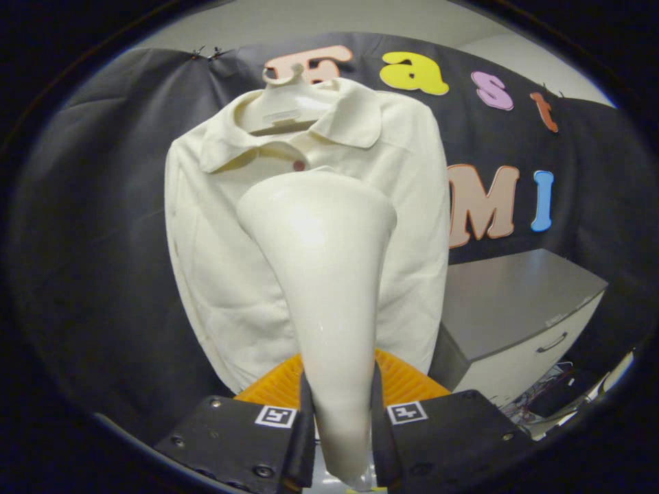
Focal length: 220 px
> the depth at the grey-topped cabinet at (518, 309)?
around 10.7in
> As seen in the photo, which lies farther from the camera: point (411, 401) or point (439, 175)?
point (439, 175)
> From where this photo was taken, how far away is point (500, 141)?
around 19.5in
> How far does point (486, 146) lie from the point of view of this shot?
around 20.2in
> For my depth test, please say which of point (220, 235) and point (439, 363) is the farther object.
point (439, 363)
> From this vantage point, how far off is point (484, 225)?
around 23.9in
